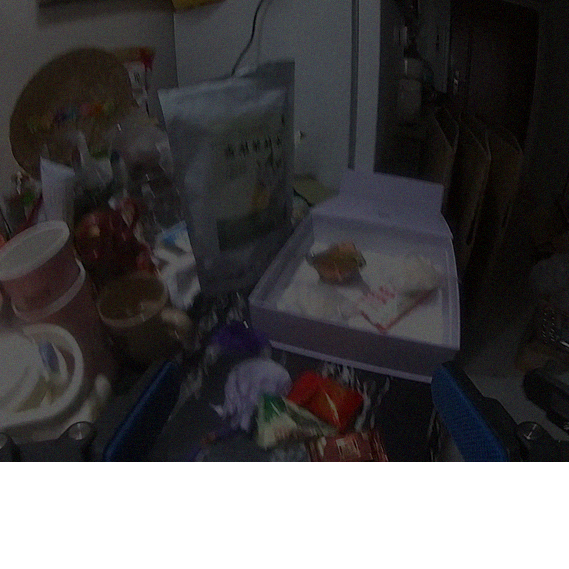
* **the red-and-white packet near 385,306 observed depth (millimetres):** 385
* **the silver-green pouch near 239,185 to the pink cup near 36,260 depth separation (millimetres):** 177
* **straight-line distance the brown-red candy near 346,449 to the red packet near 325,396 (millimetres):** 53
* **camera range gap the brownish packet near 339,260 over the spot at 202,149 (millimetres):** 68
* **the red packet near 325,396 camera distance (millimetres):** 265
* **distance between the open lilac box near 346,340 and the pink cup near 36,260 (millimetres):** 297
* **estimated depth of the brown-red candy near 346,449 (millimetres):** 232
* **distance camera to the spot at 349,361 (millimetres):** 325
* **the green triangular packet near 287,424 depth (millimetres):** 245
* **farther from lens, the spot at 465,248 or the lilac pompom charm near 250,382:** spot at 465,248
